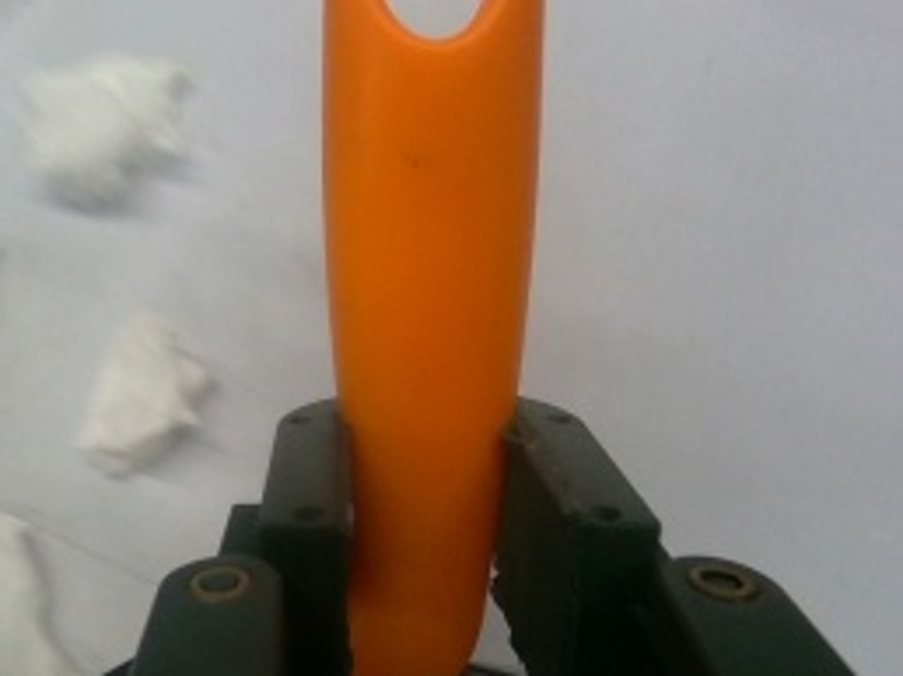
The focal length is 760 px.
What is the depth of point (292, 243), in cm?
19.1
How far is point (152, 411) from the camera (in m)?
0.178
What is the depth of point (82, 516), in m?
0.188
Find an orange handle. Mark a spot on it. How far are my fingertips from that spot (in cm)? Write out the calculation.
Where the fingertips would meet: pixel (415, 478), depth ≈ 11.2 cm
Orange handle: pixel (432, 99), depth ≈ 7.9 cm
Forward = object depth - fingertip depth = 7.9 - 11.2 = -3.3 cm
Right of the fingertips ≈ -0.1 cm
Down from the fingertips ≈ -4.2 cm
Straight-line distance = sqrt(forward^2 + right^2 + down^2) = sqrt((-3.3)^2 + (-0.1)^2 + (-4.2)^2) = 5.3 cm
